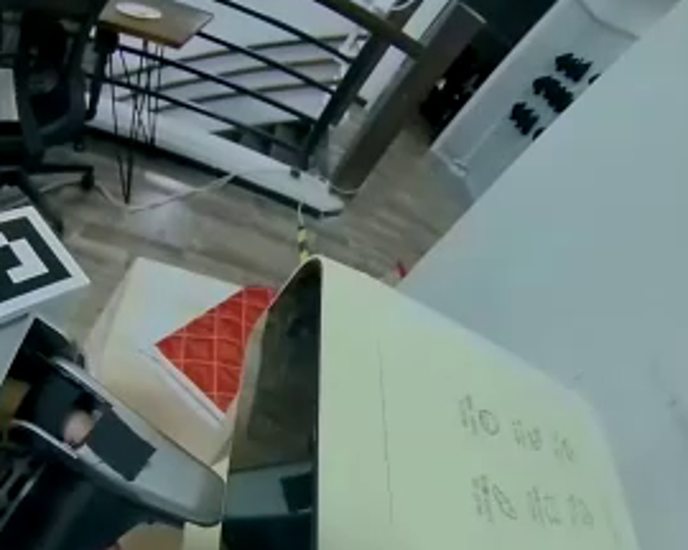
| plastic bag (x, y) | not in view |
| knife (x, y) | no knife in this image |
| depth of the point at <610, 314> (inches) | 21.4 |
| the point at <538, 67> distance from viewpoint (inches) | 153.3 |
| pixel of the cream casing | <477, 474> |
